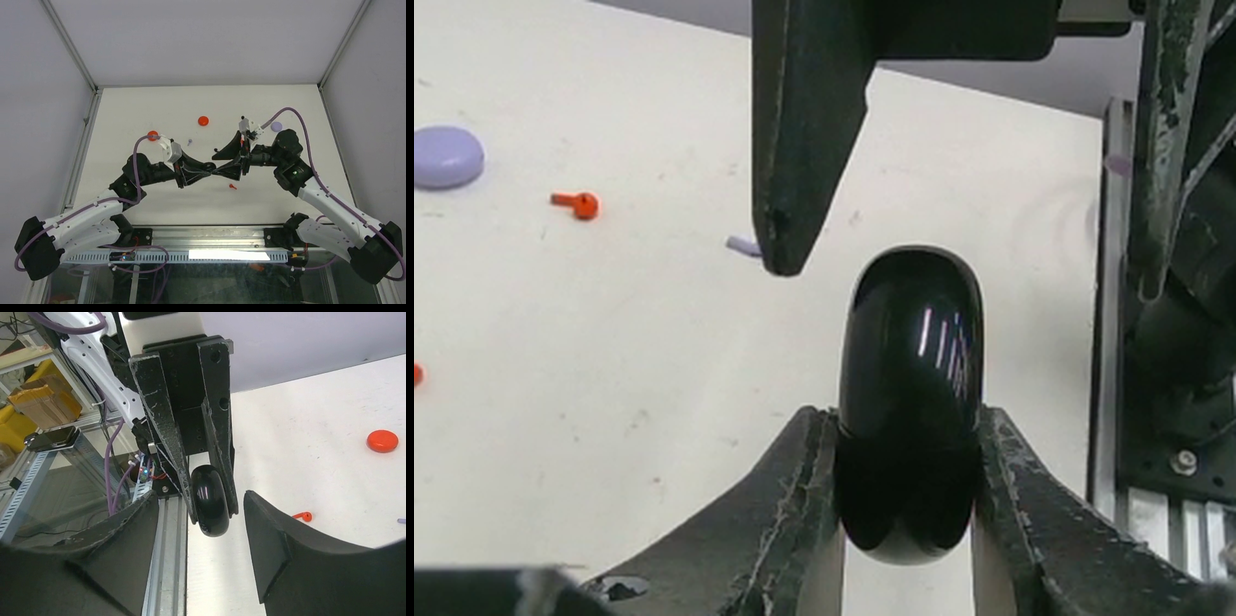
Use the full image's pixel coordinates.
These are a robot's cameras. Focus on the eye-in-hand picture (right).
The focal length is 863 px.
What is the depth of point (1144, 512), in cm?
45.7
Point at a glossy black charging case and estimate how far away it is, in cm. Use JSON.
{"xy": [910, 407], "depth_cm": 11.6}
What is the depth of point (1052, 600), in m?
0.068
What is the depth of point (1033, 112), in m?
0.714
